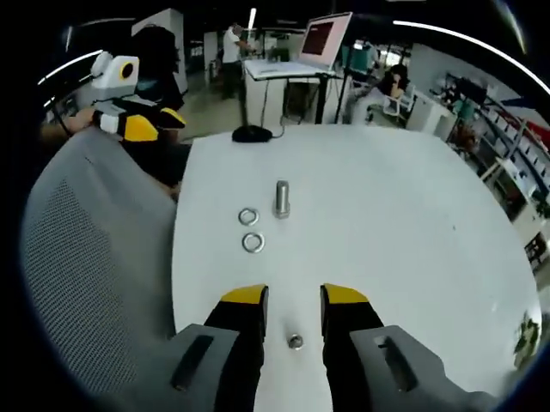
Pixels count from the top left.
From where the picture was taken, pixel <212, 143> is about 18.4 inches away.
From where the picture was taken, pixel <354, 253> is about 10.6 inches away.
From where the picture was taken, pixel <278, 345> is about 7.0 inches away.
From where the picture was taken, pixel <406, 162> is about 18.4 inches away.
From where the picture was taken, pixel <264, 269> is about 9.8 inches away.
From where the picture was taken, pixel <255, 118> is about 80.4 inches away.
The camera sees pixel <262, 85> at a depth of 68.9 inches.
